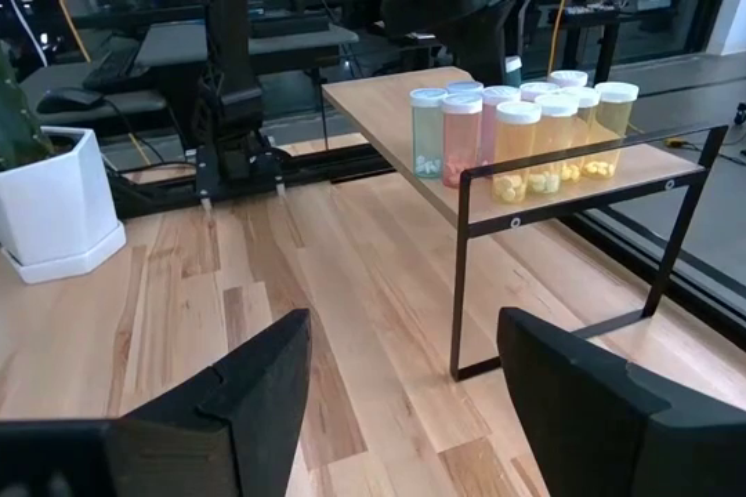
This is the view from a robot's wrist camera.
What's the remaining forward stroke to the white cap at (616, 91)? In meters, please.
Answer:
0.213 meters
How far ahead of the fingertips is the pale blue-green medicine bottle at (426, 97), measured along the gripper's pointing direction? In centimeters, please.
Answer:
23.2 centimeters
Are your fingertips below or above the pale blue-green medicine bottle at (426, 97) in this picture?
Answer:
below
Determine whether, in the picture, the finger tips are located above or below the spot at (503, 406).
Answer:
above
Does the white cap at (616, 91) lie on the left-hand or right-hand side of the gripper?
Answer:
right
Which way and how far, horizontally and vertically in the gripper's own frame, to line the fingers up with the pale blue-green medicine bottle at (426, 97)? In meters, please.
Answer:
0.028 meters right, then 0.045 meters up
